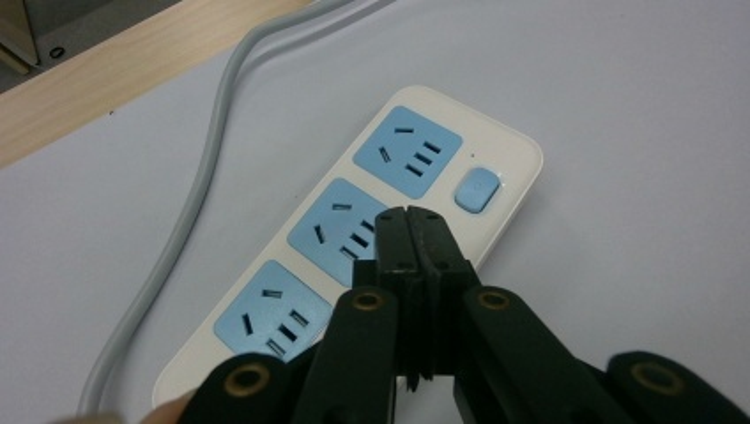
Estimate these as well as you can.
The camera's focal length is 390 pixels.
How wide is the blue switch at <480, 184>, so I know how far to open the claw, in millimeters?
Roughly 12 mm.
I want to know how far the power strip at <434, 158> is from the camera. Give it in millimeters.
Approximately 155 mm.
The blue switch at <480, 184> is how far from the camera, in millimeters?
Estimated at 147 mm.
